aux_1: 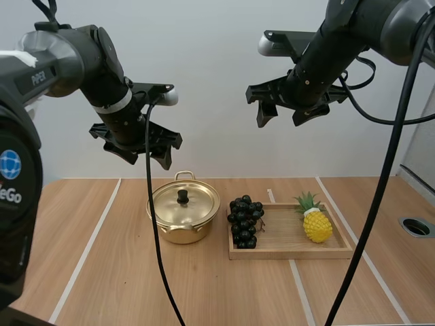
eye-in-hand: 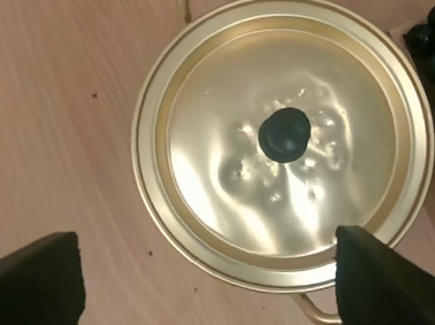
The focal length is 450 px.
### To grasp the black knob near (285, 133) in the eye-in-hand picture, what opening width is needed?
2.7 cm

